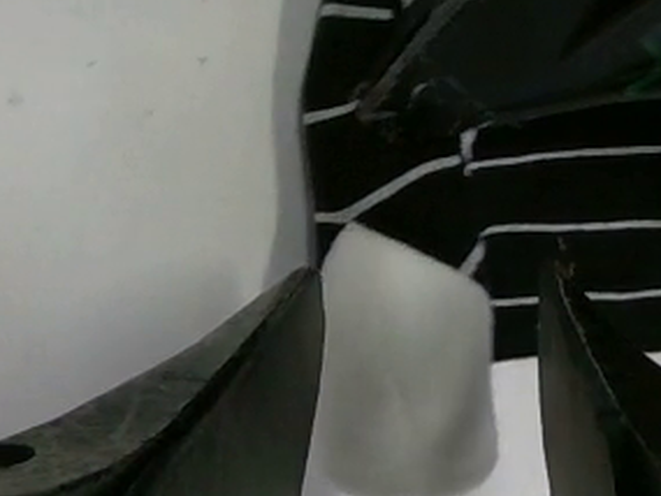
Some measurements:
the point at <158, 35> distance from lens - 162 millimetres
deeper object, the point at <281, 397> vs the point at <471, 293> - The point at <471, 293>
the point at <168, 392> depth estimate - 99 millimetres
est. distance the point at <471, 293> to the point at <158, 35> - 82 millimetres
